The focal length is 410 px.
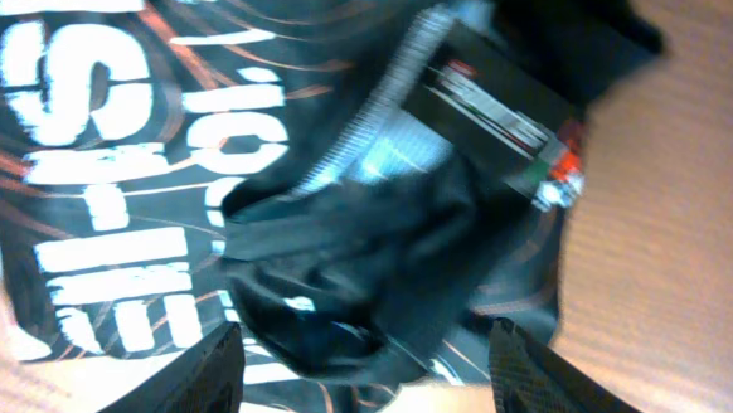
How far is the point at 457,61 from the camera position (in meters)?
0.123

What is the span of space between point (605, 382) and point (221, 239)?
19.5 centimetres

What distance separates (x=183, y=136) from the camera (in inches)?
6.02

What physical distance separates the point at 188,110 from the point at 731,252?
240mm

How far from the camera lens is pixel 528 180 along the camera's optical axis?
0.132m

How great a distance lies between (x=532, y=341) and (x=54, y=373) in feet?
0.773

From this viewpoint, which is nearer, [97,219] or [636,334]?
[97,219]

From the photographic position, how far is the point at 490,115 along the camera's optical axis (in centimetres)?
12.6

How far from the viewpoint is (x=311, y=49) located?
0.146 m

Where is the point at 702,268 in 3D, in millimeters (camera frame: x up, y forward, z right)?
(-28, 186, 154)

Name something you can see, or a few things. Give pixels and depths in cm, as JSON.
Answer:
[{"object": "T-shirt", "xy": [154, 205], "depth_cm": 16.0}]

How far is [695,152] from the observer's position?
173mm

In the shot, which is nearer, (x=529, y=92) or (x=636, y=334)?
(x=529, y=92)

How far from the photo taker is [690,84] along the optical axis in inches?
6.54

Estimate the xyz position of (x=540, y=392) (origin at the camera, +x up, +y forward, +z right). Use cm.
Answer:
(-3.0, 6.7, 2.9)

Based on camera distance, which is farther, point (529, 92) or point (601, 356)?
point (601, 356)

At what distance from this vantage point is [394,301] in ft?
0.468

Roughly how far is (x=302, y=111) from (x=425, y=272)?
73 millimetres
